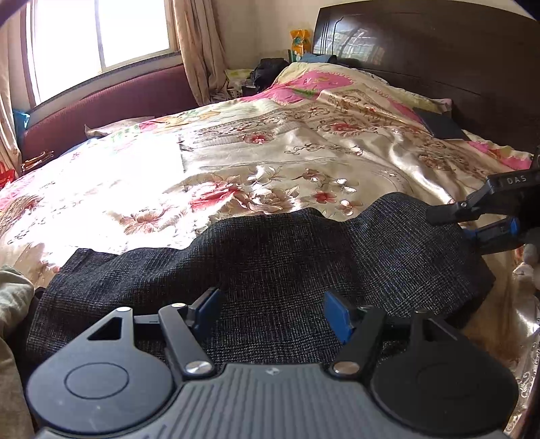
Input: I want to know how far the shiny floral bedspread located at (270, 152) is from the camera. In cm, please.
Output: 55.8 cm
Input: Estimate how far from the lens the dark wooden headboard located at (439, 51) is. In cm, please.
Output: 64.6 cm
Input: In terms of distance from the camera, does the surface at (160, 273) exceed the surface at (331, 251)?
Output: No
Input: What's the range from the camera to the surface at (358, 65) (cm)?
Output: 105.6 cm
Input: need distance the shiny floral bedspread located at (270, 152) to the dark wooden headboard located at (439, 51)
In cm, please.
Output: 90.1 cm
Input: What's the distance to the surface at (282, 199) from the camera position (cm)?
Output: 39.0 cm
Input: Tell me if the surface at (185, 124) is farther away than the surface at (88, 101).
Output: No
